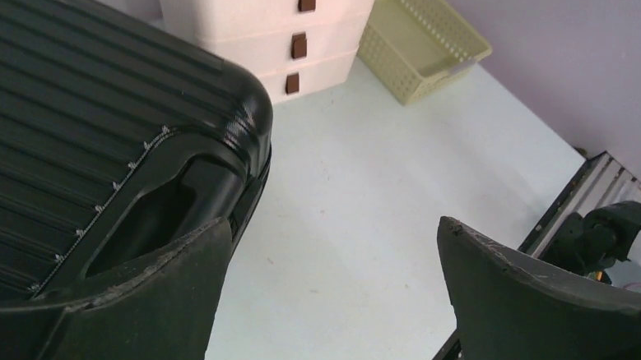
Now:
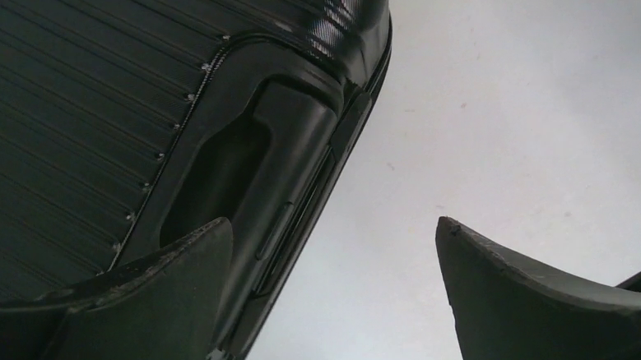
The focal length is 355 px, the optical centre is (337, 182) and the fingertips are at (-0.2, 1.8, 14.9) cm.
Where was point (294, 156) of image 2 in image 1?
[215, 207]
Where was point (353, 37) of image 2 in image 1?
[254, 137]
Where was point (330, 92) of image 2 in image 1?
[239, 169]
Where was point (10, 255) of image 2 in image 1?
out of view
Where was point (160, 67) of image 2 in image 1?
[105, 143]
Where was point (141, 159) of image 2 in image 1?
[76, 209]
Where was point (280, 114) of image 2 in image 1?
[204, 179]
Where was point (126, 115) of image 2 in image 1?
[66, 175]
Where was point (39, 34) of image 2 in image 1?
out of view
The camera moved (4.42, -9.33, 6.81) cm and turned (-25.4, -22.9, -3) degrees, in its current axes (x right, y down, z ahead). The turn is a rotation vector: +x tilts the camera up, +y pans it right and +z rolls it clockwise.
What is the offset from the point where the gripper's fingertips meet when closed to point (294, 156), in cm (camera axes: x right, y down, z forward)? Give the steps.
In image 1: (215, 207)
Lens distortion: small
Corrected for the turn = (215, 207) rotated by (25.4, 22.9, 3) degrees = (364, 41)
Parallax in y = 41 - 156 = -115 px
Pixels from centre = 41 - 182 = -141 px
Depth = (focal length * move down - pixels from centre * move ahead) / parallax = (355 * (-9.33) - (-141) * 6.81) / (-115) = (-3312.15 - (-960.21)) / (-115) = -2351.94 / (-115) = 20.5 cm
Right of the camera = (x - centre x) * depth / focal length = (294 - 337) * 20.5 / 355 = -2.5 cm
Down from the camera = (y - centre y) * depth / focal length = (156 - 182) * 20.5 / 355 = -1.5 cm
From the fingertips = (right, down, depth) - fingertips = (-2.5, -1.5, 20.5) - (-0.2, 1.8, 14.9) = (-2.3, -3.3, 5.6) cm
Would closing now pinch that exact spot? no
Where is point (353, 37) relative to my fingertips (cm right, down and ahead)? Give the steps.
In image 1: (254, 137)
Lens distortion: small
Corrected for the turn = (254, 137) rotated by (25.4, 22.9, 3) degrees = (406, -47)
Parallax in y = -47 - 37 = -84 px
Pixels from centre = -47 - 182 = -229 px
Depth = (focal length * move down - pixels from centre * move ahead) / parallax = (355 * (-9.33) - (-229) * 6.81) / (-84) = (-3312.15 - (-1559.49)) / (-84) = -1752.66 / (-84) = 20.9 cm
Right of the camera = (x - centre x) * depth / focal length = (353 - 337) * 20.9 / 355 = 0.9 cm
Down from the camera = (y - centre y) * depth / focal length = (37 - 182) * 20.9 / 355 = -8.5 cm
From the fingertips = (right, down, depth) - fingertips = (0.9, -8.5, 20.9) - (-0.2, 1.8, 14.9) = (1.1, -10.3, 6.0) cm
Would closing now pinch that exact spot? no
